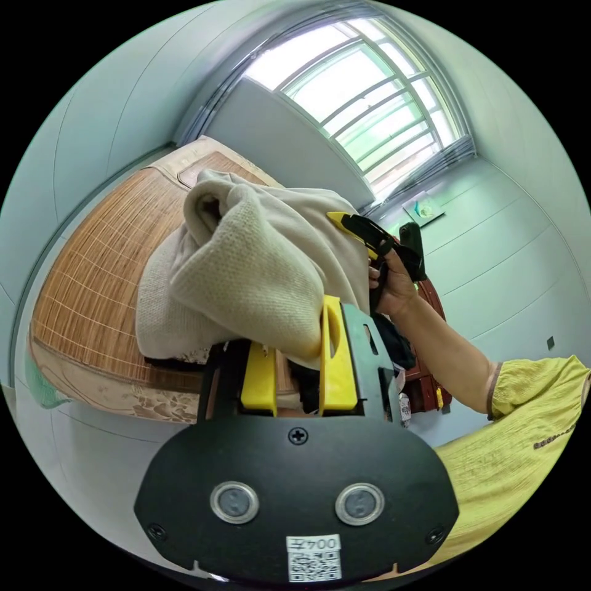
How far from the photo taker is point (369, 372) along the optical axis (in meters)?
0.07

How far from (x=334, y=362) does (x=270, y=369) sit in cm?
2.9

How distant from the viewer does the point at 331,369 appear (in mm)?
73

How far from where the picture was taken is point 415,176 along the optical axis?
1.83m

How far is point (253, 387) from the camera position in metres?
0.07

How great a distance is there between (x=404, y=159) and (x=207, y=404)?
10.032ft

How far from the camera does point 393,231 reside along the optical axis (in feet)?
7.08

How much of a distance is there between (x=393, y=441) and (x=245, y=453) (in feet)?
0.16

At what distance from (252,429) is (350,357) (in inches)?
2.09

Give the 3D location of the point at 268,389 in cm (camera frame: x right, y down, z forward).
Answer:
(-1.2, 3.7, 6.6)

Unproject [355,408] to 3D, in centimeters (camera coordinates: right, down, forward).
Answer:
(2.4, 4.4, 6.1)

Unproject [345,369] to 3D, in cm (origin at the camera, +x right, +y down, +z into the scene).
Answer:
(2.2, 3.1, 7.3)

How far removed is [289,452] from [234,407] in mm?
29

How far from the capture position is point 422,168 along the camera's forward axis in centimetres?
170.6

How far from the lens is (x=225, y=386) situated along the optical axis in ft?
0.21

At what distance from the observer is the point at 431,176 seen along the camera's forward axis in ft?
5.79

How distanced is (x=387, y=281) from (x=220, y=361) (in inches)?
10.35

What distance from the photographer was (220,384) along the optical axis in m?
0.07
